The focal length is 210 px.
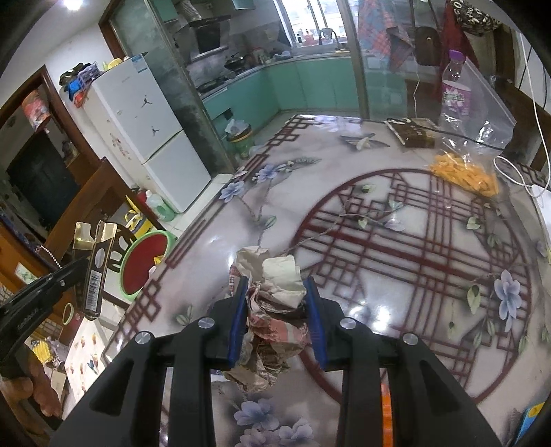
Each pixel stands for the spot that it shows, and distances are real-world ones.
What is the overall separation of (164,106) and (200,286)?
1.68 metres

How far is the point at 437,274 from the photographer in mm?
224

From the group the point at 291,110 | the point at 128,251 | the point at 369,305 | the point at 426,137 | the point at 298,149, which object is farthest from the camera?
the point at 291,110

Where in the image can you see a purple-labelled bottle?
(455,89)

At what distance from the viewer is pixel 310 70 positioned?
1.93 meters

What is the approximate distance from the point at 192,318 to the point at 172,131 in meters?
1.70

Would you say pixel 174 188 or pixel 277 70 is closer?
pixel 174 188

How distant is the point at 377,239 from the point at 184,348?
293 mm

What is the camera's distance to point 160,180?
1.52m

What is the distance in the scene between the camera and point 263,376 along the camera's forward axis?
9.5 centimetres

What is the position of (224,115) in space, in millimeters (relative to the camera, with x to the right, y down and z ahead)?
(-521, -1187, 1867)

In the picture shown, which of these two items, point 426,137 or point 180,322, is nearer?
point 180,322

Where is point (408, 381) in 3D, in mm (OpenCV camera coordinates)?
(41, 47, 44)

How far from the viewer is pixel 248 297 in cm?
10.3

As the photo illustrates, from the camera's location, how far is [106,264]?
0.450 ft

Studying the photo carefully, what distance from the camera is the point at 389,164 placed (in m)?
0.38

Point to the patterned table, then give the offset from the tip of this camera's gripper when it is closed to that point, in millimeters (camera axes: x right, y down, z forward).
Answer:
(396,241), offset (176, -23, 147)

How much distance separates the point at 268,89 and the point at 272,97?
132 mm

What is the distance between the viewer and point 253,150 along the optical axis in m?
1.98

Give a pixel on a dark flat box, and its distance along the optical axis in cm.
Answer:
(413,132), 37.1 cm
